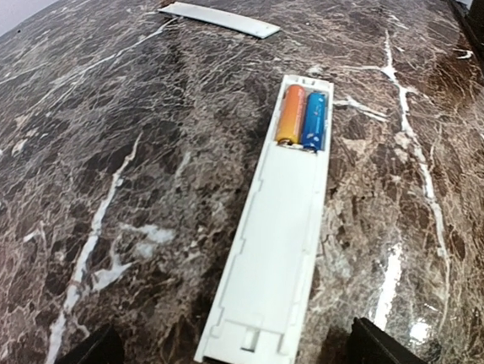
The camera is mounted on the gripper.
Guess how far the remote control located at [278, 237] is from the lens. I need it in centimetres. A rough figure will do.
10 centimetres or so.
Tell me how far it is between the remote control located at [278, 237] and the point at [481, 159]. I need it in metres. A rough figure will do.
Roughly 0.16 metres in a straight line.
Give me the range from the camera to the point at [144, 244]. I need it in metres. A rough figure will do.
Its depth is about 0.12 metres.
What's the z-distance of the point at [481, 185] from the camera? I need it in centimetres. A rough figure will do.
Around 14 centimetres.
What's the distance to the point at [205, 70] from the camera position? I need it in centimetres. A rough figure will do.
It's about 20 centimetres away.
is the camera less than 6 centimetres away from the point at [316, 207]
no
